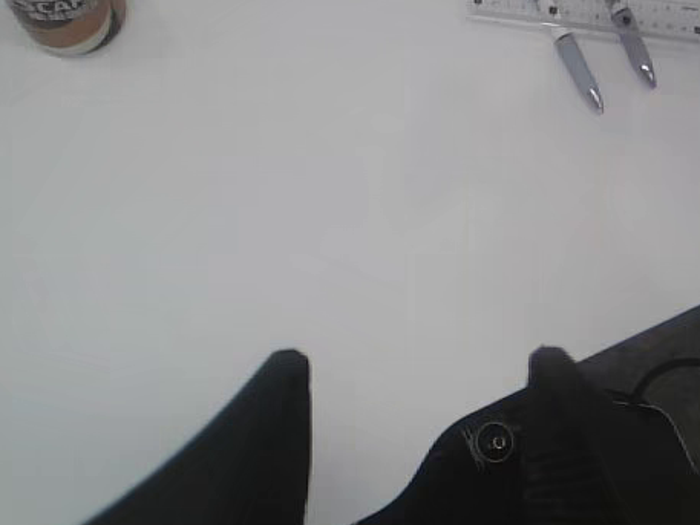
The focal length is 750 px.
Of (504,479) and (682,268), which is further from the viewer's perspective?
(504,479)

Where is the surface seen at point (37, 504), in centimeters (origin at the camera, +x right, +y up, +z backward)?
(-15.4, -11.9, -39.9)

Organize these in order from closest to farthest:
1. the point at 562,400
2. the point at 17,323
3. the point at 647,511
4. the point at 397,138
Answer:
1. the point at 647,511
2. the point at 562,400
3. the point at 17,323
4. the point at 397,138

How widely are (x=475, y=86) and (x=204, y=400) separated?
0.245 meters

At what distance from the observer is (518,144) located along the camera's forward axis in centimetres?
45.8

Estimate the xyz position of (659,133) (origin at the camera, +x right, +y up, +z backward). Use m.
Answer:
(0.198, 0.082, -0.467)

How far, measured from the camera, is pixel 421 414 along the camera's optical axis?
1.393 feet

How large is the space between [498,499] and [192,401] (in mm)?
546

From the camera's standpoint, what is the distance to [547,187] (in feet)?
1.491

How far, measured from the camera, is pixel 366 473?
41.6cm

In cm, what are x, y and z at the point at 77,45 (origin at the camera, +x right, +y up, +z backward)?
(-15.1, 12.1, -42.5)

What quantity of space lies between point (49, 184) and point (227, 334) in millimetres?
128

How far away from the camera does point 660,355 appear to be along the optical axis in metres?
1.187

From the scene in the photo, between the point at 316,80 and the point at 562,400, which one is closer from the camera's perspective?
the point at 562,400

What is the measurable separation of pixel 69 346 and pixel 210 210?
0.332ft

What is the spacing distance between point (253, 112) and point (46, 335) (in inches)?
6.49

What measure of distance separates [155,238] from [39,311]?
69mm

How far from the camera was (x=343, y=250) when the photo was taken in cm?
43.6

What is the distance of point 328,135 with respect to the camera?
448 mm

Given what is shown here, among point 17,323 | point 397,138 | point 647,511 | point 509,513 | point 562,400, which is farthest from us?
point 509,513

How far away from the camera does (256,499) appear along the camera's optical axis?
89mm

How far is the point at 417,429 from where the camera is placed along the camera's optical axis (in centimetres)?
42.3

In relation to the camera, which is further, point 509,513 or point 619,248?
point 509,513
